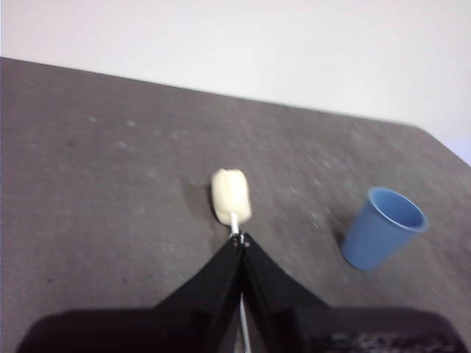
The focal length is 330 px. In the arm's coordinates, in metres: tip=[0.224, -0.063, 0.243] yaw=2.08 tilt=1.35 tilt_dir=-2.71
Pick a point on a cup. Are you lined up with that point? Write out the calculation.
Cup: at (384, 229)
Spot straight below the gripper: below the picture
Gap right in the picture ≈ 0.230 m
Gap up in the picture ≈ 0.217 m
Picture right, in the arm's axes = (cos(yaw), sin(yaw)) = (cos(2.08), sin(2.08)) = (-0.487, 0.873)
Picture up, in the arm's axes = (-sin(yaw), cos(yaw)) = (-0.873, -0.487)
Move = gap right · picture right + gap up · picture up = 0.230 · (-0.487, 0.873) + 0.217 · (-0.873, -0.487) = (-0.301, 0.095) m
Goal = tip + move = (0.224, -0.063) + (-0.301, 0.095) = (-0.077, 0.032) m
Distance to move = √((-0.301)² + 0.095²) = 0.316 m
Lined up (within 0.02 m)? 0.316 ≥ 0.02, so no
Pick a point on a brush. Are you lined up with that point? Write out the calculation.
Brush: at (232, 195)
Spot straight below the gripper: below the picture
Gap right in the picture ≈ 0.044 m
Gap up in the picture ≈ 0.272 m
Picture right, in the arm's axes = (cos(yaw), sin(yaw)) = (cos(2.08), sin(2.08)) = (-0.487, 0.873)
Picture up, in the arm's axes = (-sin(yaw), cos(yaw)) = (-0.873, -0.487)
Move = gap right · picture right + gap up · picture up = 0.044 · (-0.487, 0.873) + 0.272 · (-0.873, -0.487) = (-0.259, -0.094) m
Goal = tip + move = (0.224, -0.063) + (-0.259, -0.094) = (-0.035, -0.157) m
Distance to move = √((-0.259)² + (-0.094)²) = 0.276 m
Lined up (within 0.02 m)? 0.276 ≥ 0.02, so no
